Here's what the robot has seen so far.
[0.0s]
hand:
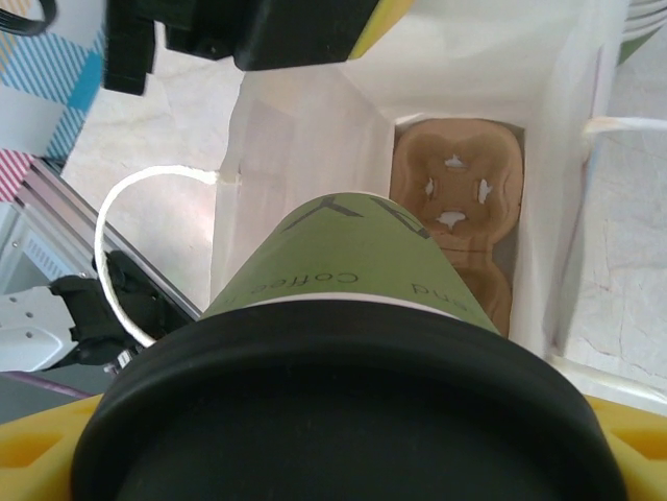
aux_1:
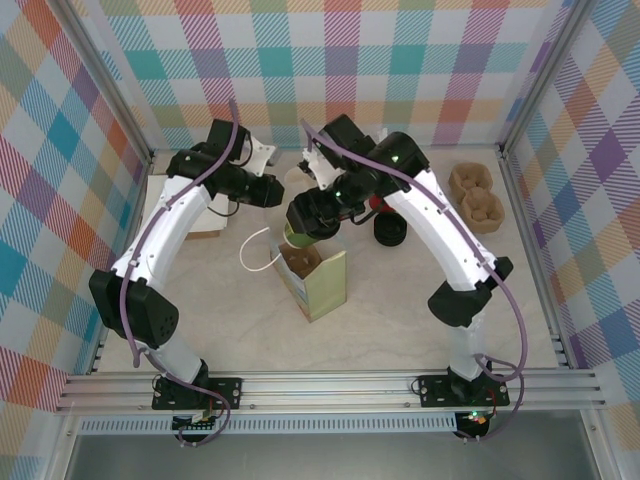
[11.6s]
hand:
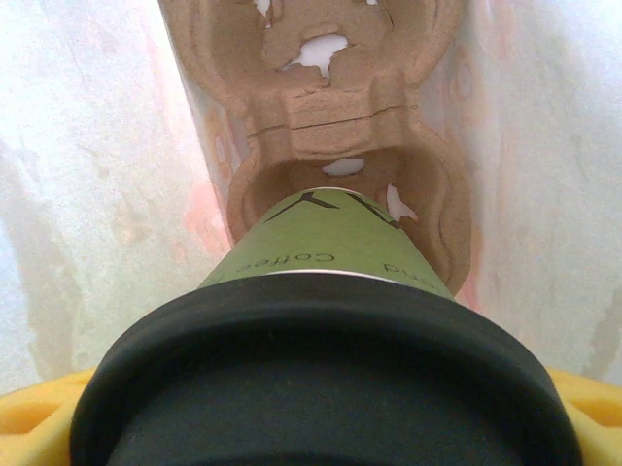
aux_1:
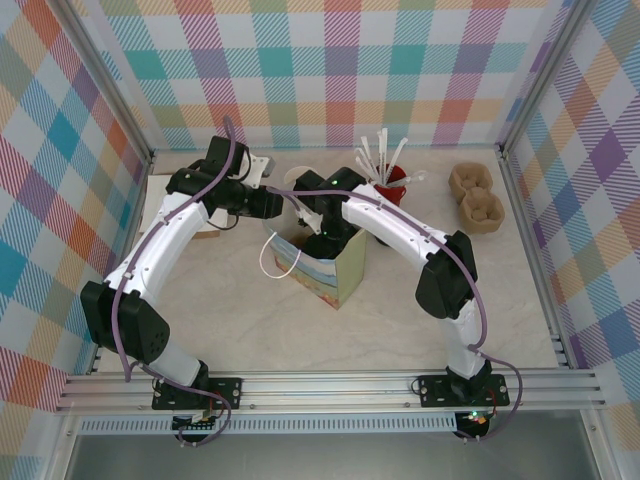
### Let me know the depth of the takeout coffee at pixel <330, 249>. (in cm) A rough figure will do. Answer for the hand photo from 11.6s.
approx. 8 cm

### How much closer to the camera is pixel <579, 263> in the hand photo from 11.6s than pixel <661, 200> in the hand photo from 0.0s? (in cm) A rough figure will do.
12 cm

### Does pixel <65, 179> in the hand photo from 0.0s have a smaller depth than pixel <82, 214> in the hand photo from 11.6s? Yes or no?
no

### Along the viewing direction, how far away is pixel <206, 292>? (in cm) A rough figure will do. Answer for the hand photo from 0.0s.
approx. 49 cm

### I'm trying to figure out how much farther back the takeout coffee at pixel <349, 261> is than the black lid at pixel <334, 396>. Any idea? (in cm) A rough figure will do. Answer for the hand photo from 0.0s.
approx. 3 cm

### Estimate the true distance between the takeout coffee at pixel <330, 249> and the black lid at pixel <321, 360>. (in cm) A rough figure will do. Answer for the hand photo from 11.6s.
approx. 3 cm

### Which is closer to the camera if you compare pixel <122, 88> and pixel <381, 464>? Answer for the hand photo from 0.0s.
pixel <381, 464>

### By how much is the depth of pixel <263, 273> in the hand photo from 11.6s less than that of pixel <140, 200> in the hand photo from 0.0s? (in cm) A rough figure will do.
46 cm

